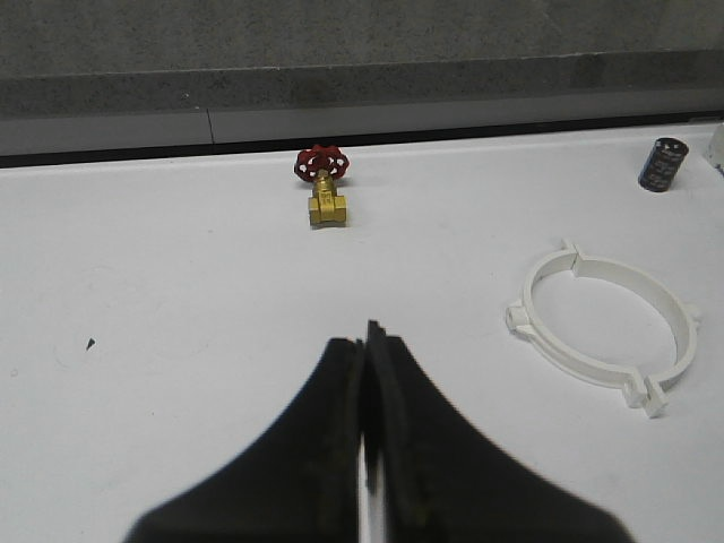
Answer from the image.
**Question:** How far apart, point to point, are point column 660, row 295 and point column 20, row 296 (cm)? Round it. Just the number.
**Answer:** 51

**Question:** How far is point column 579, row 436 from me, looking through this camera (cm)? Round it. Just the number.
**Answer:** 37

**Question:** How far into the scene is point column 532, row 119, counting from the camera (cm)? Round it. Just the number.
**Answer:** 62

**Question:** how far away is point column 20, row 296 from the camera in this shot
Report lengths in cm. Round it. Just the number.
**Answer:** 44

**Question:** Guess how far point column 660, row 295 is from the lens. Report lengths in cm. Round it. Just the number.
**Answer:** 45

**Question:** distance camera point column 699, row 72
Report lengths in cm. Round it. Just the number.
**Answer:** 61

**Question:** Give the depth of point column 688, row 354 relative to the camera. Report lengths in cm. Round it. Just the number.
**Answer:** 40

